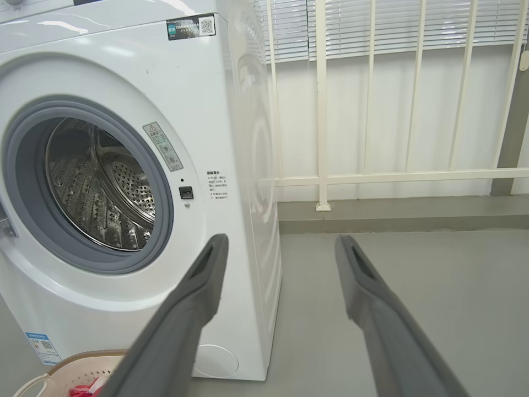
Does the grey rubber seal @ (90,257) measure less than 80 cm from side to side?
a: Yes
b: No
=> a: Yes
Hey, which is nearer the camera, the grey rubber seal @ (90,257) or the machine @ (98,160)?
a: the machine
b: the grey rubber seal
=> b: the grey rubber seal
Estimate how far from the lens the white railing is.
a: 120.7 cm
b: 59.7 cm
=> a: 120.7 cm
